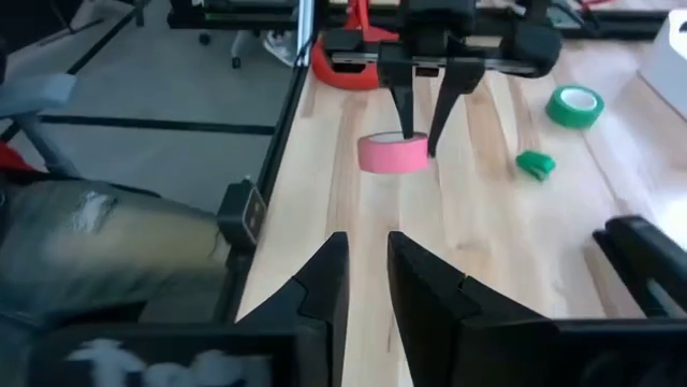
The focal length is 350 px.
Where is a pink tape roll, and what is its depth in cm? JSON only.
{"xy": [390, 154], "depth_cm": 27.3}
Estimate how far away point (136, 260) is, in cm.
58.6
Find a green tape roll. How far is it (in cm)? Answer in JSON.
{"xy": [575, 102], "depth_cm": 44.1}
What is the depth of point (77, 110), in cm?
186.6
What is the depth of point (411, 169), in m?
0.279
